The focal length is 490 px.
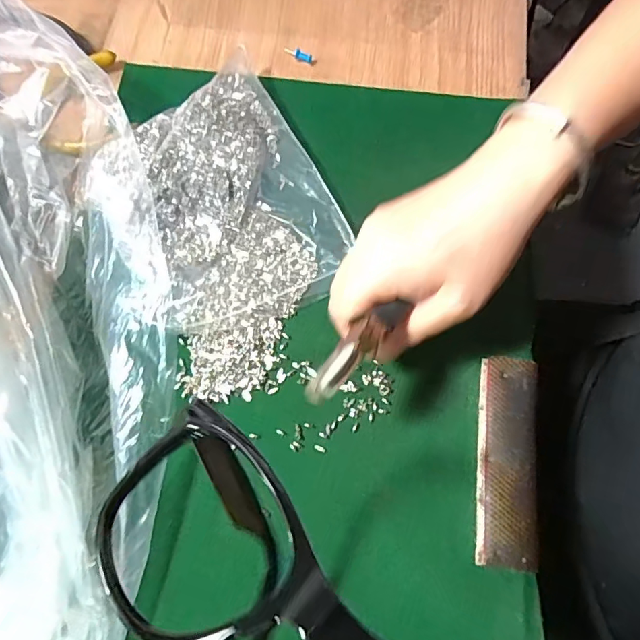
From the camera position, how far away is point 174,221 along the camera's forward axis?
1.048 ft

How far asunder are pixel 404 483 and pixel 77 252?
0.255 m

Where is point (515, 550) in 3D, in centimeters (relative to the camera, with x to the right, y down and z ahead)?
(10.7, 12.7, 27.0)

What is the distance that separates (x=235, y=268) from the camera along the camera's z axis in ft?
1.053

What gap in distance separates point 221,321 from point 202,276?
0.034m

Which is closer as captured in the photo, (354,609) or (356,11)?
(354,609)

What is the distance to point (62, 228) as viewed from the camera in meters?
0.315

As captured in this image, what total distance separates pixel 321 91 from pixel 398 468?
278mm

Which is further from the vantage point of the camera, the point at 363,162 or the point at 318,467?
the point at 363,162

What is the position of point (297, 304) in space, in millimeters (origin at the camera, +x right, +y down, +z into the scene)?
(-15, -10, 320)

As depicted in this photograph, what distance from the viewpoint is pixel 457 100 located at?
1.212ft

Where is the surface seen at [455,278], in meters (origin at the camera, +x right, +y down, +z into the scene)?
(0.062, -0.019, 0.226)

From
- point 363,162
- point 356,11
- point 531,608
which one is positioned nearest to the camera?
point 531,608

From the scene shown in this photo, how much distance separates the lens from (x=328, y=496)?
284mm

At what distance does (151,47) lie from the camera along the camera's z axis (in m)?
0.395

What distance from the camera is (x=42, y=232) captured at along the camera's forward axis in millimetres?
298

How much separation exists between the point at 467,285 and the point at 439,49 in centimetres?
25.6

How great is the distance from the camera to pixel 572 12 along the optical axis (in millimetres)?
1205

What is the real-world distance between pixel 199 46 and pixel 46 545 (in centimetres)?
36.9

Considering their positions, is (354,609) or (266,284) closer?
(354,609)

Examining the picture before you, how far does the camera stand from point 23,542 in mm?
257

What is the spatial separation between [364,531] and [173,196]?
237mm

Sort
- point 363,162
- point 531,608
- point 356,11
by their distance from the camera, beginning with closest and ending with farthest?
point 531,608 → point 363,162 → point 356,11
